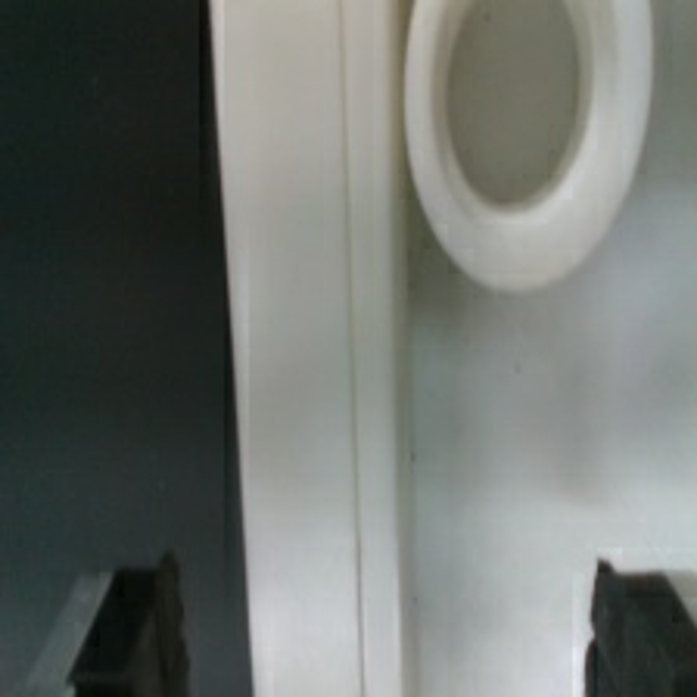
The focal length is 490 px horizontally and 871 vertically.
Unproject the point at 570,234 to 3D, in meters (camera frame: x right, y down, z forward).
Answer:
(0.033, -0.009, 0.074)

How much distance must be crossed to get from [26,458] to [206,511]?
5.0 centimetres

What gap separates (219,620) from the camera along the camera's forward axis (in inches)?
4.81

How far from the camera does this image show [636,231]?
0.298 feet

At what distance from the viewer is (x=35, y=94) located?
113mm

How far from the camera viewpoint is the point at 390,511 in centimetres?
8.1

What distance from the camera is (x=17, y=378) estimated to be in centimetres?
12.5

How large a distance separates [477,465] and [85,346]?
0.306ft

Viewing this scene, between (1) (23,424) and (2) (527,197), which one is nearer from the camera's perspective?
(2) (527,197)

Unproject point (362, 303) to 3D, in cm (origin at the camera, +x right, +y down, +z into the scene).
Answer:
(0.1, -0.4, 7.7)

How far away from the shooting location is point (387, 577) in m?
0.083

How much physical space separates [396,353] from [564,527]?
0.047 meters

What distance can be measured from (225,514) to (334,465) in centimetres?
4.7

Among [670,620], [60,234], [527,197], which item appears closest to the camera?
[670,620]

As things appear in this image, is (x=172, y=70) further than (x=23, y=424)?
No

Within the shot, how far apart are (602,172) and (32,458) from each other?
13.5 cm

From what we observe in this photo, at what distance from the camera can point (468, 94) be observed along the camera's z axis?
0.307 feet

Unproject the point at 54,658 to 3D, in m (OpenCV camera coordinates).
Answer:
(-0.042, 0.025, 0.068)

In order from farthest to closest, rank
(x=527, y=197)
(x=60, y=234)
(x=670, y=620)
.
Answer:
(x=60, y=234) → (x=527, y=197) → (x=670, y=620)

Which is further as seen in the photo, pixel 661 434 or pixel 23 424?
pixel 23 424

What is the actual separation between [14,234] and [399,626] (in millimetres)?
105

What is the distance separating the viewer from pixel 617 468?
9.7cm

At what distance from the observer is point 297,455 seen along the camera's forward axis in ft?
0.272
